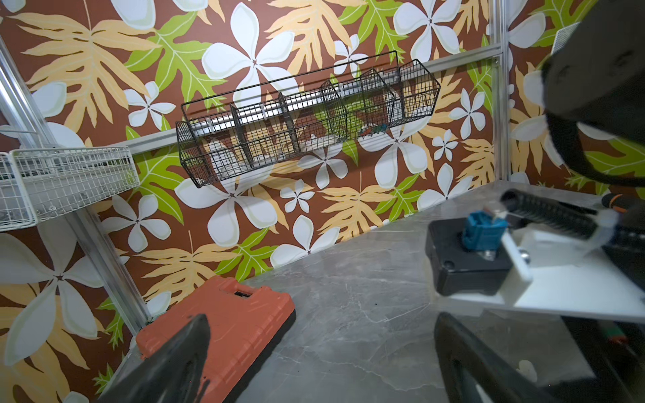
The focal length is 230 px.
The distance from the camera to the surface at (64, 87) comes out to 47.3 cm.
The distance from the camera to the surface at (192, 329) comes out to 8.3 cm.
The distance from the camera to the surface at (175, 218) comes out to 58.7 cm.
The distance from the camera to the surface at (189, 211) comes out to 59.2 cm.
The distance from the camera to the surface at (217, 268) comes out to 64.1 cm.
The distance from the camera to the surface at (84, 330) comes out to 46.6 cm.
